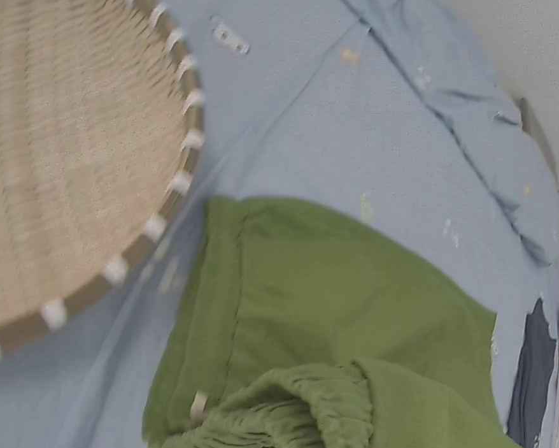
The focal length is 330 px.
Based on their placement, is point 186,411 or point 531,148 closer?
point 186,411

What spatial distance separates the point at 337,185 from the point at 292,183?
0.06m

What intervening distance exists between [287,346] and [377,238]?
186 mm

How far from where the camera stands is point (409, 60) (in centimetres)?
54.1

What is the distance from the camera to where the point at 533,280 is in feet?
2.32

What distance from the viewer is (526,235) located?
2.259 ft

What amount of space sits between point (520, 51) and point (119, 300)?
170.3cm

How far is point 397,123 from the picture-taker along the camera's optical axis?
0.48 metres

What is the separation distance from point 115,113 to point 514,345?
741 millimetres

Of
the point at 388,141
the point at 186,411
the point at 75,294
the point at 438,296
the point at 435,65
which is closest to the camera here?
the point at 75,294

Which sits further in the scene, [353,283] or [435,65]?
[435,65]

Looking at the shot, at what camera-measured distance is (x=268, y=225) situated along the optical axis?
0.28 meters

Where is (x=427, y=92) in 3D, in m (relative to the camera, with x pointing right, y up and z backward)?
(0.247, 0.245, -0.553)

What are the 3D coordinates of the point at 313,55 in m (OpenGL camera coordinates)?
(0.036, 0.211, -0.409)

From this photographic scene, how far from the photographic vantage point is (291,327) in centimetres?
23.1

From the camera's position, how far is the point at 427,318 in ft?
1.13

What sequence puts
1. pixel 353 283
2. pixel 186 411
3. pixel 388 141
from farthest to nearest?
1. pixel 388 141
2. pixel 353 283
3. pixel 186 411

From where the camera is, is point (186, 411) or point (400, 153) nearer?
point (186, 411)

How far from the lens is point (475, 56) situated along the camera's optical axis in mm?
659

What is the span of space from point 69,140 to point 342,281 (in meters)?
0.24

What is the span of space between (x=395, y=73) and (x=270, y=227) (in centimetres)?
40.6

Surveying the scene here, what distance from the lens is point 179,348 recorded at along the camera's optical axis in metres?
0.20

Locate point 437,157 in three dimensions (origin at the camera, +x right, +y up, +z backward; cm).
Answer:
(25.7, 12.3, -52.8)
